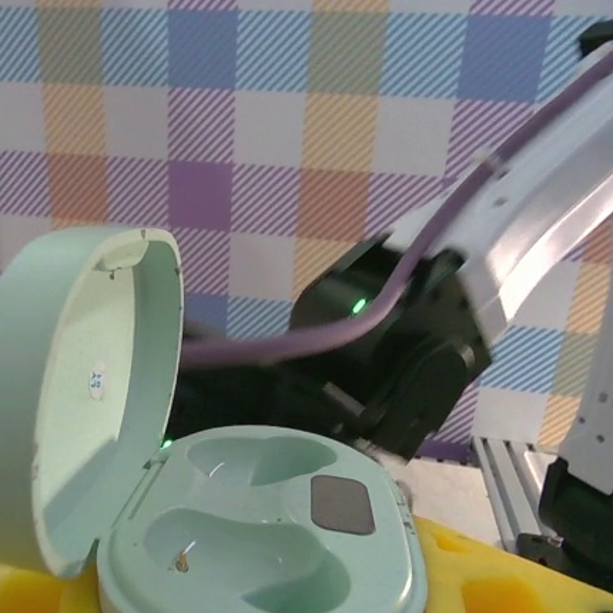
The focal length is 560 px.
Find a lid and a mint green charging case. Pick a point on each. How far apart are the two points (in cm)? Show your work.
Lid: at (66, 391), depth ≈ 7.5 cm
Mint green charging case: at (257, 549), depth ≈ 6.9 cm
Offset across the image ≈ 3.2 cm
Depth offset = 7.5 - 6.9 = 0.6 cm
Distance = sqrt(offset across the image^2 + depth offset^2) = sqrt(3.2^2 + 0.6^2) = 3.3 cm
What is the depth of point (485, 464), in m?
0.706
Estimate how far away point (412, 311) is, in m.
0.215
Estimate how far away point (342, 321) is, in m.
0.222
